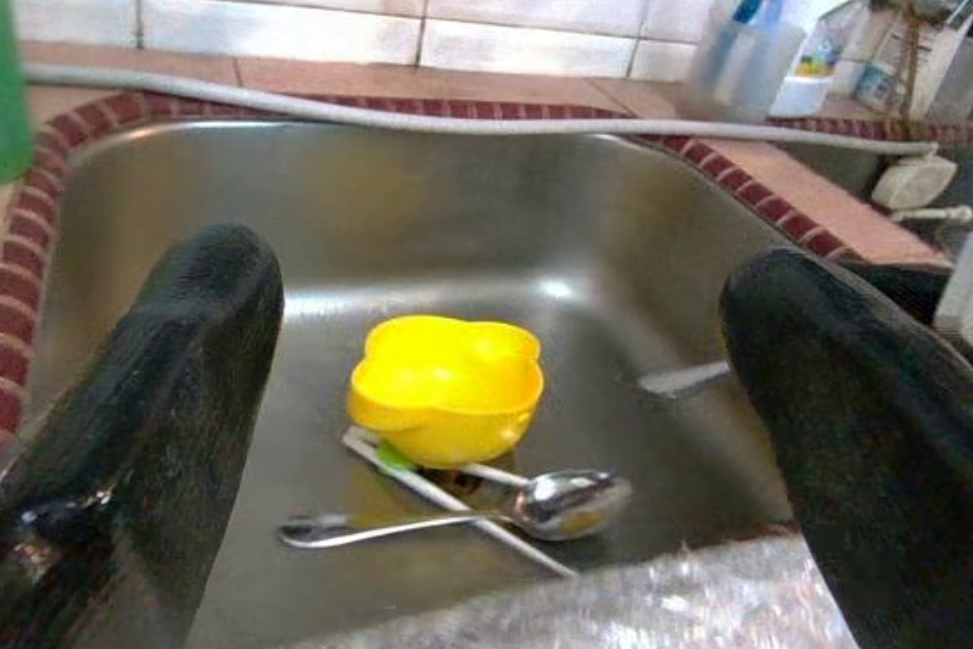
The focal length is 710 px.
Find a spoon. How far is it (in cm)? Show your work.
Location: (559, 506)
Endpoints: (314, 547), (630, 494)
Apparent span = √((630 - 314)² + (547 - 494)²) = 320 px
Actual span ≈ 16.6 cm
Distance from the camera = focal length · actual span / apparent span = 710 · 16.6 / 320 = 36.8 cm
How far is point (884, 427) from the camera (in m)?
0.07
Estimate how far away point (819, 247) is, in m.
0.40
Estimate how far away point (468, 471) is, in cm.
39.8
